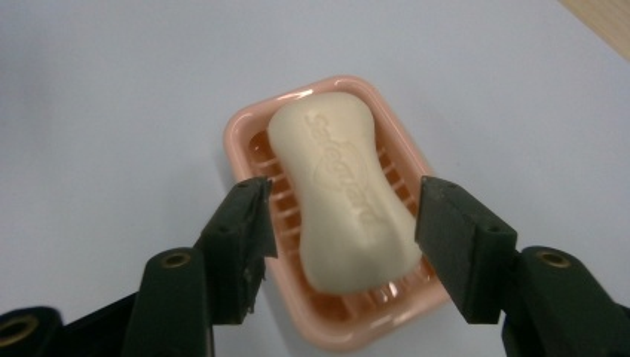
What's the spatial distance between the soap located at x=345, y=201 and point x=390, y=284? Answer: 4.0 cm
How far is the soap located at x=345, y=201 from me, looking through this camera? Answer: 13.0 cm
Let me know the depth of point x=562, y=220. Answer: 17.7 cm
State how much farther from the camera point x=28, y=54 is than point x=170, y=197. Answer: 3.5 cm
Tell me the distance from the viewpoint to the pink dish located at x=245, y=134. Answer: 16.2 cm
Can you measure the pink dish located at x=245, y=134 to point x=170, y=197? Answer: 5.7 cm
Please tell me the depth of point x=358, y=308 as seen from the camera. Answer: 13.2 cm
